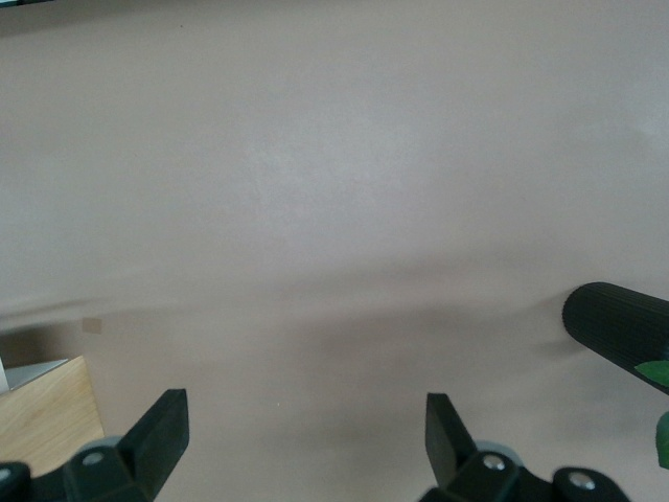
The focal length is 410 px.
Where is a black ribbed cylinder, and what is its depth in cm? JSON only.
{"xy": [617, 324], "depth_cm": 46.6}
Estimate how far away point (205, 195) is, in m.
0.572
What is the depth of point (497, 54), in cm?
54.2
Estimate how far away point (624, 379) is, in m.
0.587
